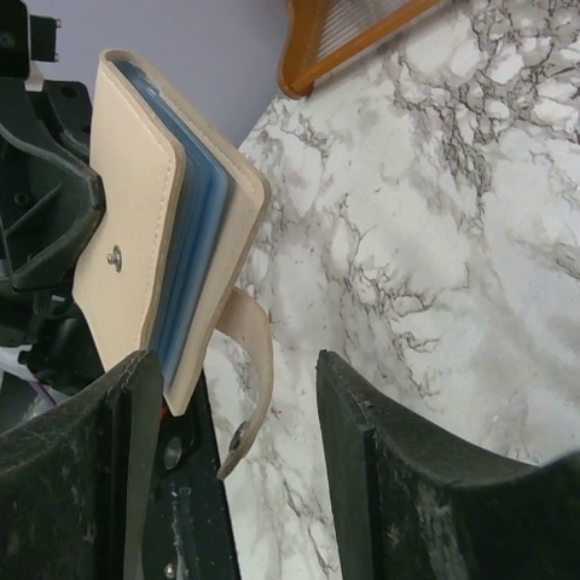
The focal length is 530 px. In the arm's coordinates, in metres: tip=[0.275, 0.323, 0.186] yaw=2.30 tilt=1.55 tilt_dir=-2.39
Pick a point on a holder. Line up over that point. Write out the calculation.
Holder: at (127, 230)
Where the gripper would land: (538, 484)
Error right in the picture ≈ -0.015 m
Error up in the picture ≈ 0.042 m
Picture right, in the arm's axes = (cos(yaw), sin(yaw)) = (cos(2.30), sin(2.30)) = (-0.666, 0.746)
Picture up, in the arm's axes = (-sin(yaw), cos(yaw)) = (-0.746, -0.666)
Move = error right * picture right + error up * picture up = -0.015 * (-0.666, 0.746) + 0.042 * (-0.746, -0.666) = (-0.021, -0.039) m
New position = tip + move = (0.275, 0.323) + (-0.021, -0.039) = (0.254, 0.284) m
Distance to move = sqrt((-0.021)^2 + (-0.039)^2) = 0.044 m
Already lined up (within 0.02 m)? 0.044 >= 0.02, so no
